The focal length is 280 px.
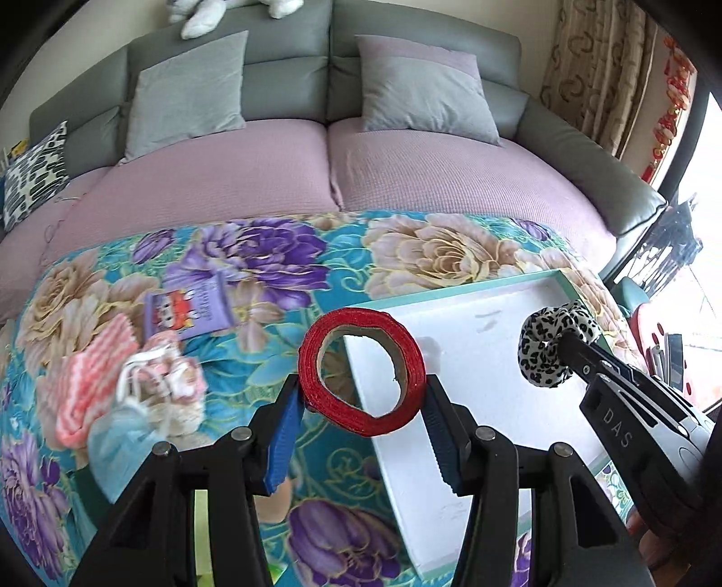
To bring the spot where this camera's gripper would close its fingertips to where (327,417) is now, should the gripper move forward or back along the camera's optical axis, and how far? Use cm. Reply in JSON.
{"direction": "back", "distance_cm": 2.4}

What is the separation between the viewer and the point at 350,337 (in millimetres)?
254

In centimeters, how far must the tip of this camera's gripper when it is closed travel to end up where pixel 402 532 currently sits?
11.7

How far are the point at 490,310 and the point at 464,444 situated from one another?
0.244 metres

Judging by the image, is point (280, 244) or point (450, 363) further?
point (280, 244)

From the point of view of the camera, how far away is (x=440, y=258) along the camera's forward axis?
1.076ft

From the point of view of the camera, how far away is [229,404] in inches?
8.17

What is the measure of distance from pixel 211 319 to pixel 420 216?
30.7cm

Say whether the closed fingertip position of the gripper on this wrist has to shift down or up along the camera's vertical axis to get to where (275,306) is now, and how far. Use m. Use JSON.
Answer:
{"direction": "up", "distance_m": 0.039}

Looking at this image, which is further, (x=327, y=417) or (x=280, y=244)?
(x=280, y=244)

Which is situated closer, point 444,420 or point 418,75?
point 444,420

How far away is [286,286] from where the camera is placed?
11.19 inches

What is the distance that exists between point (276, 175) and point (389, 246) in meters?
0.263

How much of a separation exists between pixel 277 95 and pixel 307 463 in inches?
35.96

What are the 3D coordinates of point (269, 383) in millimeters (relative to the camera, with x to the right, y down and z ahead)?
(-78, 62, 224)

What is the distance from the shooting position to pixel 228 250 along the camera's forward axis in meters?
0.309

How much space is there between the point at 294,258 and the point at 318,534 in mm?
278

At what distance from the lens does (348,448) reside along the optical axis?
20.0cm

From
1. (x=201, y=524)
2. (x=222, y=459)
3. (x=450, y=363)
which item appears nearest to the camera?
(x=222, y=459)

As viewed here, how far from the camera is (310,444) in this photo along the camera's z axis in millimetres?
199

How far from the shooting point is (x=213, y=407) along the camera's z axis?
0.204 metres

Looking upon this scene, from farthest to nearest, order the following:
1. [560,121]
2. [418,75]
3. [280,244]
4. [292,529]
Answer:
[560,121]
[418,75]
[280,244]
[292,529]

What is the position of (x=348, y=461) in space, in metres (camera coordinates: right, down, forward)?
(-0.009, 0.117, 0.193)

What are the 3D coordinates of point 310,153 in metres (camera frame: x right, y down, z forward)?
(-0.107, -0.342, 0.528)

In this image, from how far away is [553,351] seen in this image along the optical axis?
0.502 ft

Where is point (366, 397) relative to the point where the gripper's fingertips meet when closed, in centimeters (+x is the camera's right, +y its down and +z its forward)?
(0.5, 3.7, 9.3)

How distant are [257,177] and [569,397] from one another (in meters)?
0.558
